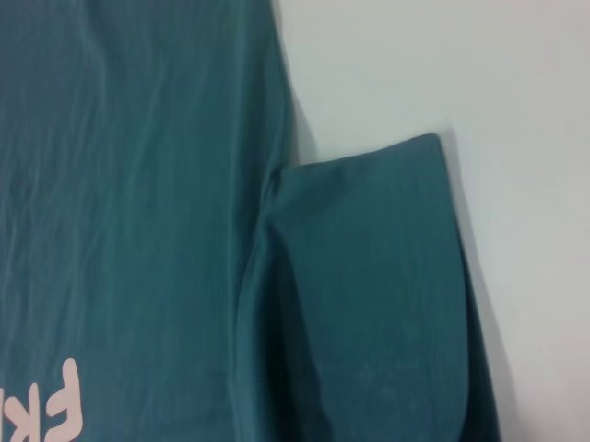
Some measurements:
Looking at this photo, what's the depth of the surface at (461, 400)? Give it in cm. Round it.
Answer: Close to 21 cm.
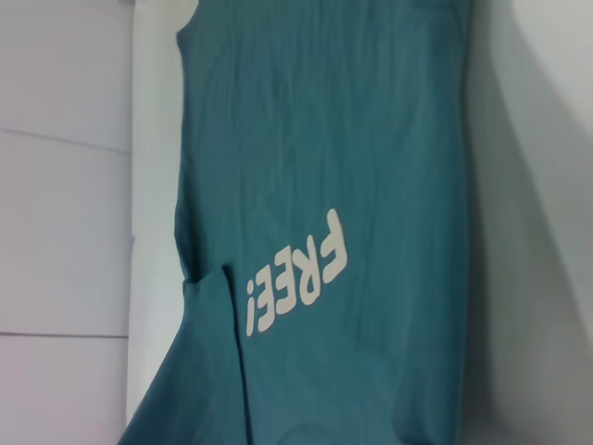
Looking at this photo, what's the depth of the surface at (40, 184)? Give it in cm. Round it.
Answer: Close to 106 cm.
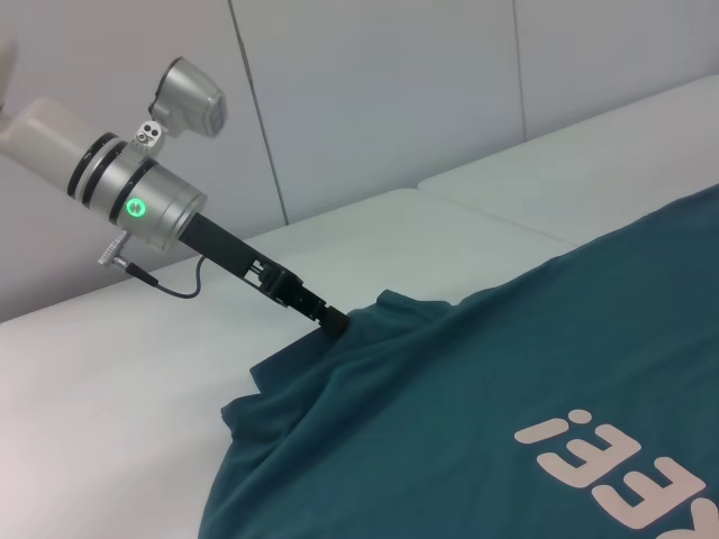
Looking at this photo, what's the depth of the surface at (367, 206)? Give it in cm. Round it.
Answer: Close to 91 cm.
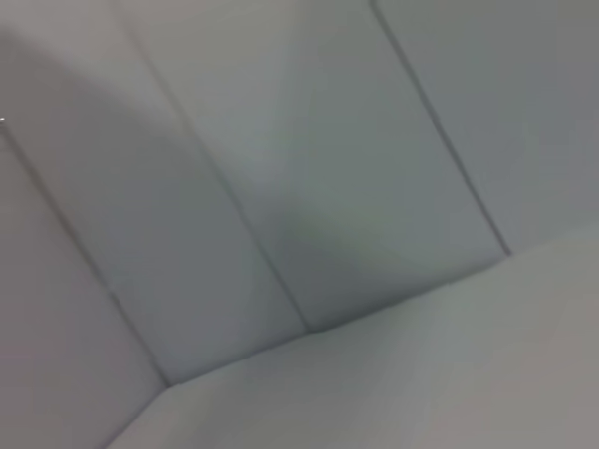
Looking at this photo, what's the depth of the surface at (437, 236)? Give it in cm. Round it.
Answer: Close to 94 cm.
